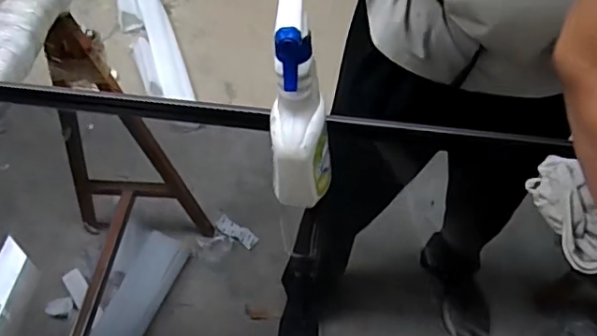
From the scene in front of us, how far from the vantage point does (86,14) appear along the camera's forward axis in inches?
100.86

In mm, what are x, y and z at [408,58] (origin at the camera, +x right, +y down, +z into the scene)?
(150, -150, 760)

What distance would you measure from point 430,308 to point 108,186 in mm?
896

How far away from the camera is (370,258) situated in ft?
4.565

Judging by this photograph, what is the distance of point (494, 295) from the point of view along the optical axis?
4.706 ft

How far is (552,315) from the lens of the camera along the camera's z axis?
1411 millimetres

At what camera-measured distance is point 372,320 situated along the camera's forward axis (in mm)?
1395

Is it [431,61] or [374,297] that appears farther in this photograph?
[374,297]

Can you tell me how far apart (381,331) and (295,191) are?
0.911 metres

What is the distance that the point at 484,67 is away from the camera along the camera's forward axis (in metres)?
0.752

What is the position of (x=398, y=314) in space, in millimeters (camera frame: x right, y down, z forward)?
(248, 366, 1397)

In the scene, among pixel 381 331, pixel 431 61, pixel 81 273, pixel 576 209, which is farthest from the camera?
pixel 81 273

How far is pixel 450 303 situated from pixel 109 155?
1.250 meters

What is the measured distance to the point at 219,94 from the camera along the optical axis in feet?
6.768

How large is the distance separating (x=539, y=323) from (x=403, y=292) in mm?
354

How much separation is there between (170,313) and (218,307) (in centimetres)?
12.6

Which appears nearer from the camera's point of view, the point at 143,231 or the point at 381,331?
the point at 381,331

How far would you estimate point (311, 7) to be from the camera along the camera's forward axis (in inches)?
98.29

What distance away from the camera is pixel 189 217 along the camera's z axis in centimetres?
161.3

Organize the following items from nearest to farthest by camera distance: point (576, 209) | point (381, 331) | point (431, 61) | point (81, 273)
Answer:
point (576, 209), point (431, 61), point (381, 331), point (81, 273)

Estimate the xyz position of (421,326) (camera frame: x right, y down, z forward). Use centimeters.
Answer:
(30.5, 39.2, 139.3)

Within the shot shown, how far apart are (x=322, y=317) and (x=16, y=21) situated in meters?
0.951

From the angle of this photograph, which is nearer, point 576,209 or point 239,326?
point 576,209
